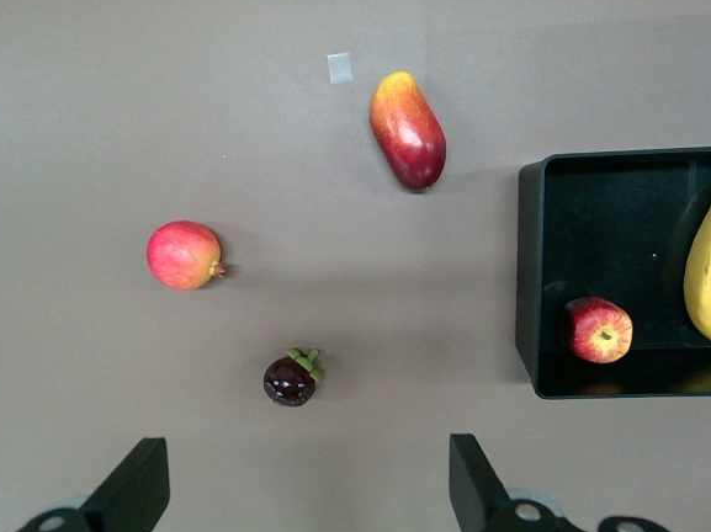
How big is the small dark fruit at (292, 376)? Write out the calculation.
True span ≈ 6.5 cm
Endpoints: (292, 349), (292, 405)
Span in pixels = 405 - 349 = 56 px
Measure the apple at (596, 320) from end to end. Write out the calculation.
True span ≈ 7.1 cm
Endpoints: (596, 296), (596, 362)
Span in pixels = 362 - 296 = 66 px
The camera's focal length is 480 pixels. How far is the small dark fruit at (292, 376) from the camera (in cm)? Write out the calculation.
Depth = focal length × true span / span in pixels = 480 × 6.5 / 56 = 55.7 cm
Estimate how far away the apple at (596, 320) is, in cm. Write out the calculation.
Depth = focal length × true span / span in pixels = 480 × 7.1 / 66 = 51.6 cm
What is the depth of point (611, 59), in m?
0.497
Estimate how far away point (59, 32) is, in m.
0.524
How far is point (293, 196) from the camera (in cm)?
54.6
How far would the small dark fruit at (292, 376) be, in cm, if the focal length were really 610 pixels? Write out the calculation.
Depth = focal length × true span / span in pixels = 610 × 6.5 / 56 = 70.8 cm
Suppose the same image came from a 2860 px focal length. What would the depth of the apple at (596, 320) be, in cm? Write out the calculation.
Depth = focal length × true span / span in pixels = 2860 × 7.1 / 66 = 307.7 cm
